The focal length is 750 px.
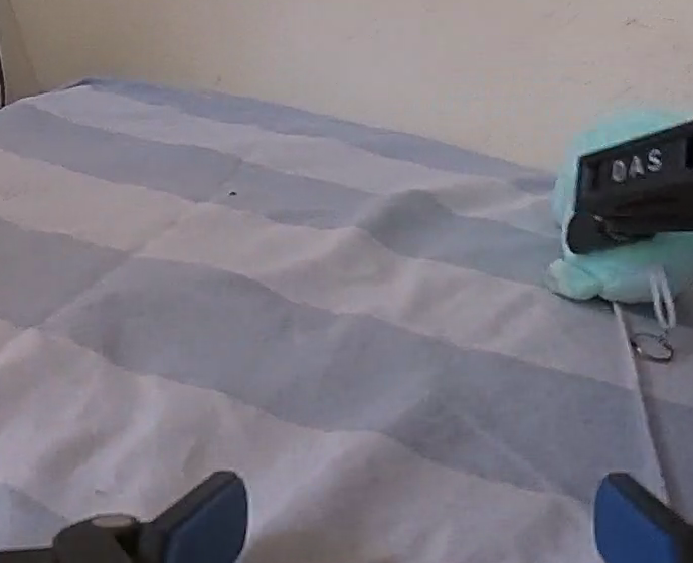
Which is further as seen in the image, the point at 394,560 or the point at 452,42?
the point at 452,42

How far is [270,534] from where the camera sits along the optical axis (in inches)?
6.70

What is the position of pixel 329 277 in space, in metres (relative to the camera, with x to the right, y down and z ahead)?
(-0.007, -0.001, 0.286)

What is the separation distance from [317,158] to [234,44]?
0.137 metres

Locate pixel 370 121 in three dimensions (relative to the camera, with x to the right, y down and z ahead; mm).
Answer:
(15, -104, 481)

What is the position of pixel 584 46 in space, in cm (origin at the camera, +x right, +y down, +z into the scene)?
(13.9, -14.2, 41.7)

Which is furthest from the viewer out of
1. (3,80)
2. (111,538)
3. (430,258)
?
(3,80)

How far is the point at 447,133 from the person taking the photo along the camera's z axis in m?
0.469

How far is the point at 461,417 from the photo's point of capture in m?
0.220

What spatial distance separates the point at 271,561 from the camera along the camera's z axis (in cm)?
16.3

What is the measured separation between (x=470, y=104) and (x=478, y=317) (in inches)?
8.77

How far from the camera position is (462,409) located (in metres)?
0.223

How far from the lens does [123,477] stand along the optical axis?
182 mm

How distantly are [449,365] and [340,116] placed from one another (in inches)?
11.07

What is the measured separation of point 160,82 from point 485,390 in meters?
0.376

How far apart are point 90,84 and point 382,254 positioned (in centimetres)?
29.8

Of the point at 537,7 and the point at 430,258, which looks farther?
the point at 537,7

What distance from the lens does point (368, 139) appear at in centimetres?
44.7

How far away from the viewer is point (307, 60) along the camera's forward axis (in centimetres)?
47.5

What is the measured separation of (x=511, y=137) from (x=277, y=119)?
0.482 ft

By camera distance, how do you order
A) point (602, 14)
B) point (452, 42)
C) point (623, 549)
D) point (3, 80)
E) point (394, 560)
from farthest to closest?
point (3, 80), point (452, 42), point (602, 14), point (394, 560), point (623, 549)

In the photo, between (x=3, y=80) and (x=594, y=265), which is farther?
(x=3, y=80)

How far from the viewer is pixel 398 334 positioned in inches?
10.09
